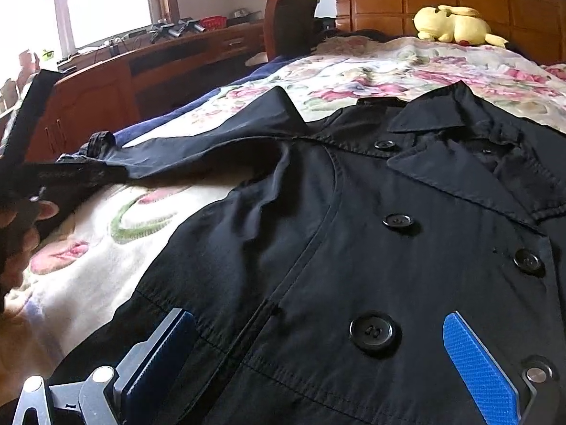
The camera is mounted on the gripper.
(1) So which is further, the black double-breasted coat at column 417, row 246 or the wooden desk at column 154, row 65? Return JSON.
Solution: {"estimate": "wooden desk"}
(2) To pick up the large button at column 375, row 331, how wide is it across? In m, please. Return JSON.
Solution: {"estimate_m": 0.022}
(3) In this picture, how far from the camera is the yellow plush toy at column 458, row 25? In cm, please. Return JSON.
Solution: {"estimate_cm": 114.3}
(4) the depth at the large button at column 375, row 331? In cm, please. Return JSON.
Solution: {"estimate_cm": 13.3}
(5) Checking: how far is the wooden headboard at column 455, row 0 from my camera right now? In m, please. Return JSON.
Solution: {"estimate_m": 1.199}
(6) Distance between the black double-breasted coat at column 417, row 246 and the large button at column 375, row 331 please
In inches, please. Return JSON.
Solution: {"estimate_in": 2.8}
